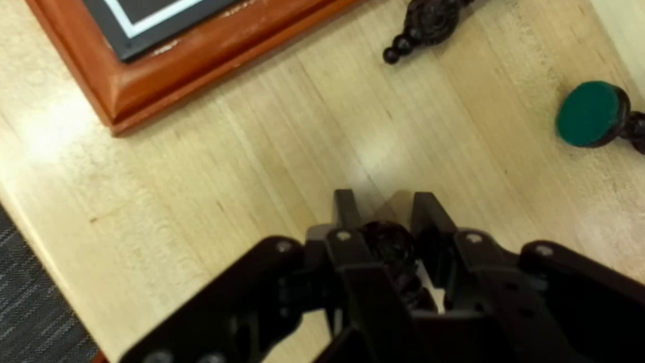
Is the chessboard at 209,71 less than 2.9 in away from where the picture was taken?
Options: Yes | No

No

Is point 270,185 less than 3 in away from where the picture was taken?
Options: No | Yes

No

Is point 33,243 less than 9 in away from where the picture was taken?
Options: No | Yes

Yes

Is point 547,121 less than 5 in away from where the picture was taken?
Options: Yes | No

No

